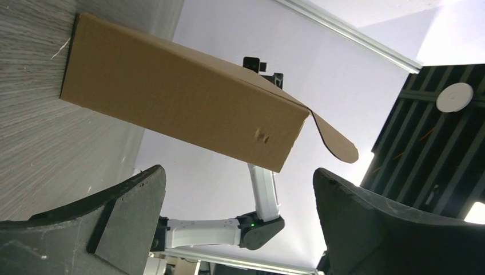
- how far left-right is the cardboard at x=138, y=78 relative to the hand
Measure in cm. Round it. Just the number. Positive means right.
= -7
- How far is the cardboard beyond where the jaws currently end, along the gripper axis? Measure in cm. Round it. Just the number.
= 7
